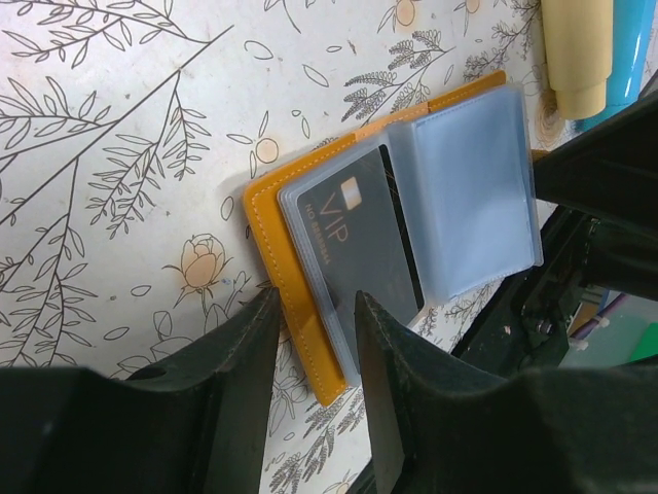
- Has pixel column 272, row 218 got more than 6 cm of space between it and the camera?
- Yep.
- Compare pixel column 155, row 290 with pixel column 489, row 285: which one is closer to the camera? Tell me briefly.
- I'd say pixel column 155, row 290.
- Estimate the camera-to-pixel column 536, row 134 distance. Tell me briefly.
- That's 25.2 cm.
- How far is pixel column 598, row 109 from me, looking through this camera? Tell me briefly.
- Somewhere near 23.7 cm.
